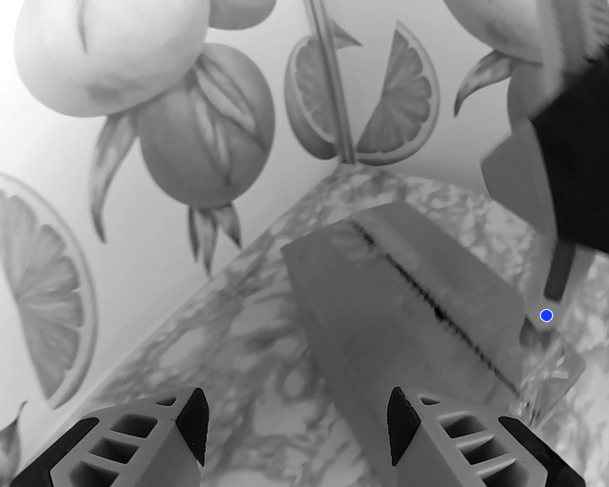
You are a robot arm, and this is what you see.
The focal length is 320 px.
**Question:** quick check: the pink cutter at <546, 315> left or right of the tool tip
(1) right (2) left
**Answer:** (1)

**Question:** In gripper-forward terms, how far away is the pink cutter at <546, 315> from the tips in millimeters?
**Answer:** 10 millimeters

